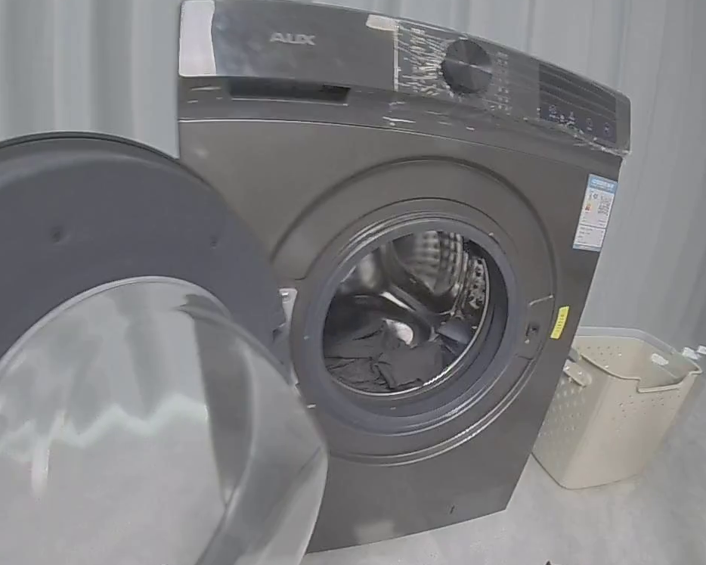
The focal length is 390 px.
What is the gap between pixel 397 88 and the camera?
0.403 m

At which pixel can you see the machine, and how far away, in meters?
[409, 264], 0.786 meters

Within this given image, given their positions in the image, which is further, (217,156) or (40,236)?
(217,156)

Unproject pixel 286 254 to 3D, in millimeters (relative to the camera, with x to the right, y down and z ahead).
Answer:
(-74, -32, 443)

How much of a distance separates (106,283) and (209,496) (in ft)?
0.756

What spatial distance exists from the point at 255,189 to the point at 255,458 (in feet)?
0.906

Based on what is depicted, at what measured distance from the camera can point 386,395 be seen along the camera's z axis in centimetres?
62.1

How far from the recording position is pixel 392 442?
1.887 ft

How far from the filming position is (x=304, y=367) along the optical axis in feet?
1.618

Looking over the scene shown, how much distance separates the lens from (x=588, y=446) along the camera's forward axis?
0.767 meters

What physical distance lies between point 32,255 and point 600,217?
25.70 inches

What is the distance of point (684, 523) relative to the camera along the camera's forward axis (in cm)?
69.2

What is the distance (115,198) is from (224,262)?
112 mm

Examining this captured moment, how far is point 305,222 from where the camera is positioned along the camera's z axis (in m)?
0.437

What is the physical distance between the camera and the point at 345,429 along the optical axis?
0.542 meters

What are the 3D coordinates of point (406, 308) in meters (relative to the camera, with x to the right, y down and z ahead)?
(0.111, 0.052, 0.822)

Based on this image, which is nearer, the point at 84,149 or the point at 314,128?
the point at 84,149

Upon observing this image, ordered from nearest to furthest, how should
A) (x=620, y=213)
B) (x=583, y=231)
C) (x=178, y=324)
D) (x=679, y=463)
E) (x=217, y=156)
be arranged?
1. (x=178, y=324)
2. (x=217, y=156)
3. (x=583, y=231)
4. (x=679, y=463)
5. (x=620, y=213)
